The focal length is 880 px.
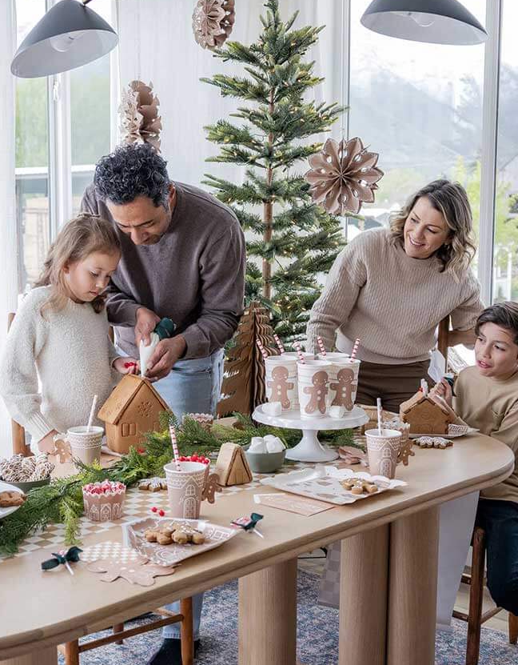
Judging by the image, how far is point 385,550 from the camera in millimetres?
2256

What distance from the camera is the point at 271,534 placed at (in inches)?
64.7

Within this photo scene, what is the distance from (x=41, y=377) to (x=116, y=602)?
3.57ft

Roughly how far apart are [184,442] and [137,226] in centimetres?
60

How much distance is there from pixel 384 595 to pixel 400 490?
0.48 metres

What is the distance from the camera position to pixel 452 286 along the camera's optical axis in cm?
289

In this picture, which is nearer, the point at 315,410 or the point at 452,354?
the point at 315,410

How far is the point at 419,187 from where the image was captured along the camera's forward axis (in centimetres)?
404

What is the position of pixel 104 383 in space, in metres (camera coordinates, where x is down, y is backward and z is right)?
(0.14, -2.37, -0.41)

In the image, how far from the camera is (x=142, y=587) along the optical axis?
140 centimetres

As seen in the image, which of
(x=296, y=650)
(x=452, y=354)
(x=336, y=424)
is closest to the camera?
(x=336, y=424)

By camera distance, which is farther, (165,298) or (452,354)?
(452,354)

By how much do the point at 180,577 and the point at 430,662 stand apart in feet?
3.69

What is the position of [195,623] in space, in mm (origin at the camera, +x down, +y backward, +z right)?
(907, -2754, -198)

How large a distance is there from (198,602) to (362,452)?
840mm

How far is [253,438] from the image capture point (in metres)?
2.08

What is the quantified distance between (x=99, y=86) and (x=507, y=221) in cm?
179

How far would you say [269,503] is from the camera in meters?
1.82

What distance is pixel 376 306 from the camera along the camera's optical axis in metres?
2.91

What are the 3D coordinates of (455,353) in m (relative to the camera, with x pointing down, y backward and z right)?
(0.08, -3.41, 0.76)

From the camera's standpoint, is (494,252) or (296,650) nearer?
(296,650)

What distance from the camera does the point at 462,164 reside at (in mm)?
3862

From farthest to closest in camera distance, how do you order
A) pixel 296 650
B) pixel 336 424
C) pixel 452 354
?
1. pixel 452 354
2. pixel 296 650
3. pixel 336 424
